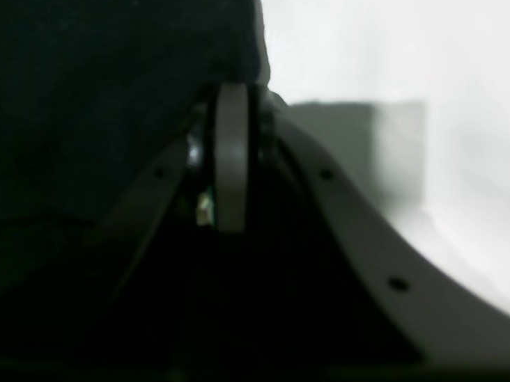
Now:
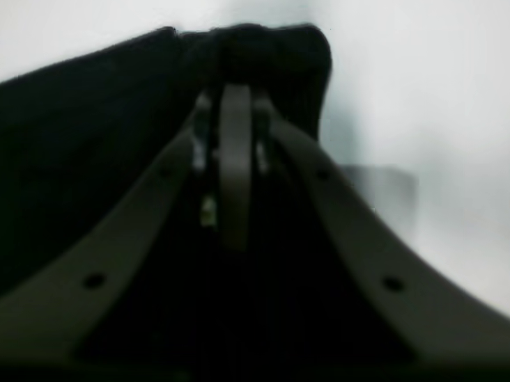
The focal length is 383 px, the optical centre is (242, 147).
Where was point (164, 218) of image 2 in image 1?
on the gripper
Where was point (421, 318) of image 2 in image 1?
on the gripper
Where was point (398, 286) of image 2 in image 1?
on the gripper
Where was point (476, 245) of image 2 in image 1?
out of view
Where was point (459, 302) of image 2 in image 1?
on the gripper
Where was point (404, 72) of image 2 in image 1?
out of view
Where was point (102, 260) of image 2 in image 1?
on the gripper
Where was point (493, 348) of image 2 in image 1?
on the gripper
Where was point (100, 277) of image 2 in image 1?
on the gripper
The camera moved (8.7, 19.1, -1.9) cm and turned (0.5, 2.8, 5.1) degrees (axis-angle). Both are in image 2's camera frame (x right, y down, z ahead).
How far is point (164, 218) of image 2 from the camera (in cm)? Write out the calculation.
In image 1: it moves with the camera, so can't triangulate
Depth ≈ 7.3 cm
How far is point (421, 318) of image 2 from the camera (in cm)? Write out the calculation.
In image 1: it moves with the camera, so can't triangulate
Depth ≈ 5.2 cm
